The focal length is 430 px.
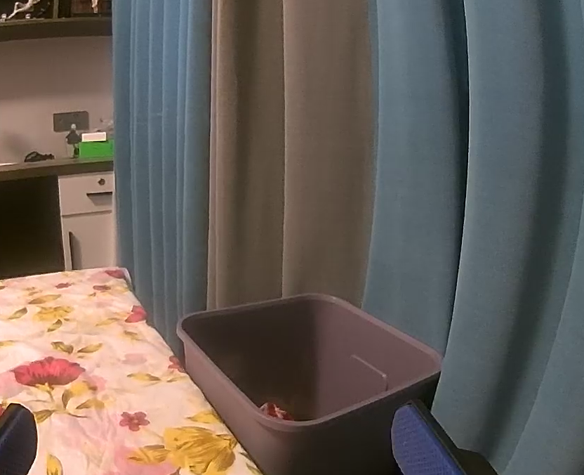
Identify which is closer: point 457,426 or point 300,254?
point 457,426

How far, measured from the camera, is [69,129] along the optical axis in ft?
6.131

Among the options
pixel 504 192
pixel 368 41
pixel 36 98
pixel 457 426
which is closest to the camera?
pixel 504 192

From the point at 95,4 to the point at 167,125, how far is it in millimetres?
1244

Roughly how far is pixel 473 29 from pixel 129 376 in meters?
0.491

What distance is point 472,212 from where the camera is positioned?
372 millimetres

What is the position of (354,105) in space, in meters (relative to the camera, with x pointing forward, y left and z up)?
(0.536, -0.084, 0.169)

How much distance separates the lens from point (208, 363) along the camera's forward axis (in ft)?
1.277

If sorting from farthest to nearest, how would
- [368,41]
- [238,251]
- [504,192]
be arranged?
[238,251] → [368,41] → [504,192]

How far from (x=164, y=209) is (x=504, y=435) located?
0.819m

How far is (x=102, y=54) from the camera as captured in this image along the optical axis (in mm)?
1875

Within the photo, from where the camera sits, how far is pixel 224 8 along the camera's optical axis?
22.57 inches

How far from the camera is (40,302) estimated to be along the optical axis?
59.2 cm

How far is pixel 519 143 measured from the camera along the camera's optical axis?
12.74 inches

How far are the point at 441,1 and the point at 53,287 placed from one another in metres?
0.703

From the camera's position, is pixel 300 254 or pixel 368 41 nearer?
pixel 368 41

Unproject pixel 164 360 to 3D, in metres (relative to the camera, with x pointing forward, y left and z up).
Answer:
(0.469, 0.145, -0.140)

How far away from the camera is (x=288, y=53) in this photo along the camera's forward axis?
0.538m

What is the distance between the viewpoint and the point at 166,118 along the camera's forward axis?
91.3 cm

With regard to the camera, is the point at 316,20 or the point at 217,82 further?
the point at 217,82

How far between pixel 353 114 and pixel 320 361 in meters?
0.343

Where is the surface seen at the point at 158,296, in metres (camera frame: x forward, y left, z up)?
(1.090, 0.347, -0.151)

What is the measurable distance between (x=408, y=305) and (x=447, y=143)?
19.0cm
